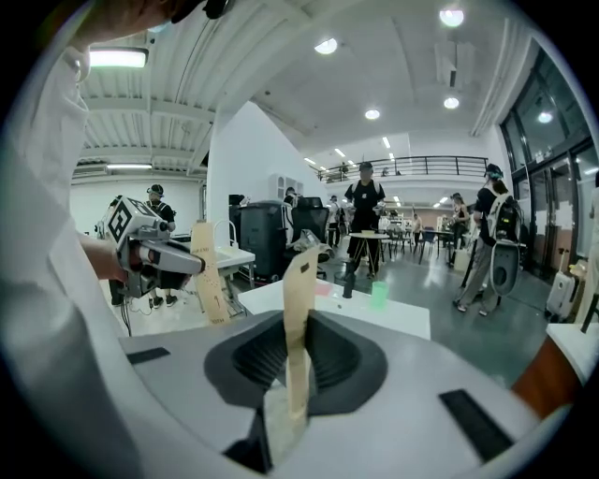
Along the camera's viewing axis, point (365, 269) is 229 centimeters out.
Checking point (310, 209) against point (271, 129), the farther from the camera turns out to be point (271, 129).
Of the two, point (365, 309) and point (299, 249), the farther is point (299, 249).
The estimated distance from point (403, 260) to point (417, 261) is 35 centimeters.
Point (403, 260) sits 277 centimeters from the camera.
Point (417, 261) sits 265 centimeters from the camera.
